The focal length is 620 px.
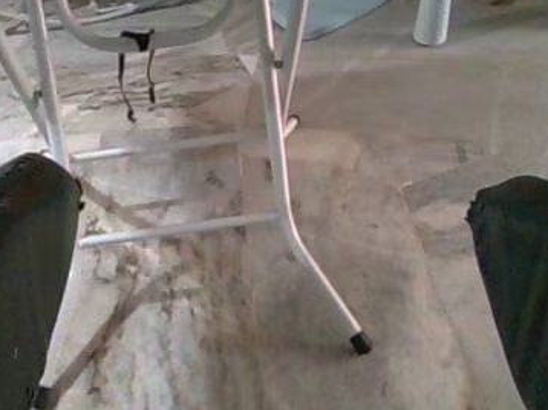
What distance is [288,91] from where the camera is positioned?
0.96 m

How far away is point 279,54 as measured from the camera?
0.96m

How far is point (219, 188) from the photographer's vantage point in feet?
4.02

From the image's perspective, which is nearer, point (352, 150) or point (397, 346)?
point (397, 346)

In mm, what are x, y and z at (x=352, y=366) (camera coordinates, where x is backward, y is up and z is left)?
(-958, -243, -117)

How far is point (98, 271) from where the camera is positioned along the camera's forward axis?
1.09 meters

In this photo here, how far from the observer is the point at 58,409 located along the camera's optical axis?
920 millimetres

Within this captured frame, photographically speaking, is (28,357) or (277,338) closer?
(28,357)

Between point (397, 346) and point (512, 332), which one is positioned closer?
point (512, 332)

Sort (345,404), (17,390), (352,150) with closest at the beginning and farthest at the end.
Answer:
(17,390) → (345,404) → (352,150)

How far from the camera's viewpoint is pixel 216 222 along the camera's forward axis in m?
0.96

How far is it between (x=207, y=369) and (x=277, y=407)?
0.12 metres

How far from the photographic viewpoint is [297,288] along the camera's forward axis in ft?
3.47

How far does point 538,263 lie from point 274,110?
34.11 inches

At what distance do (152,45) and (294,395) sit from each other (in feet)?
1.81

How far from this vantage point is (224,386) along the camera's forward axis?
939 mm

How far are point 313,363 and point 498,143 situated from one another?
0.66 metres

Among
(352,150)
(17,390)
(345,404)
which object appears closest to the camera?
(17,390)

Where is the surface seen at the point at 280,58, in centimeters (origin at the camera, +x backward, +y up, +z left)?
(-91.4, 21.5, -0.9)

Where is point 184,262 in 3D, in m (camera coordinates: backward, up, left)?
(-1.098, -0.101, 0.159)

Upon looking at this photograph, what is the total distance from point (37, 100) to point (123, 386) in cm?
44.9

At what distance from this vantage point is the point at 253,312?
1.03 meters

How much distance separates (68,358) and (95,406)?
0.10 m
